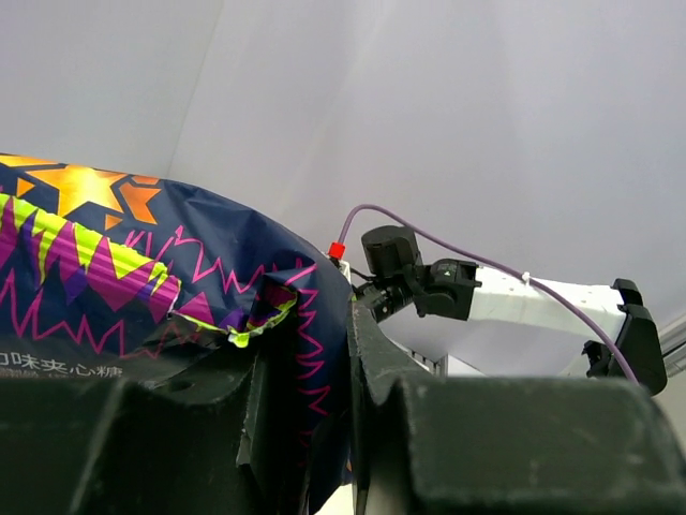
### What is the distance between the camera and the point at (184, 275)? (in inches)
3.8 inches

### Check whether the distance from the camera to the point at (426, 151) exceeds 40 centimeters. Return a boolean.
true

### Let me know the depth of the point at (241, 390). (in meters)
0.074 meters

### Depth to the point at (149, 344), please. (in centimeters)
9.8 centimeters

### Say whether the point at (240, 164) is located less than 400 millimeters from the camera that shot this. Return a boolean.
false

